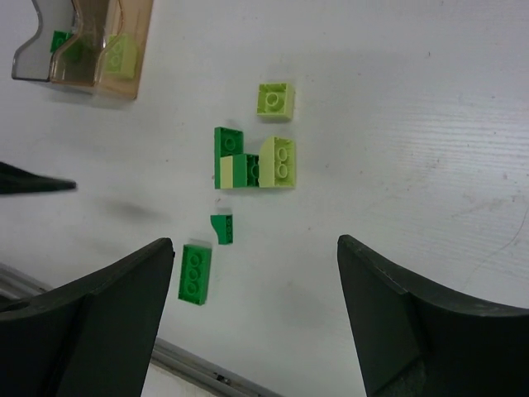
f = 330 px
Trimming a strip off just one side edge, which side, left or right, would you crop to cut out the pale square but keep the pale lego at pixel x=120, y=51?
[A] left
[B] right
-> B
If the pale square is struck on the side facing toward the pale lego at pixel x=120, y=51, which way does it get knocked from the camera's view, left or right?
[A] right
[B] left
-> A
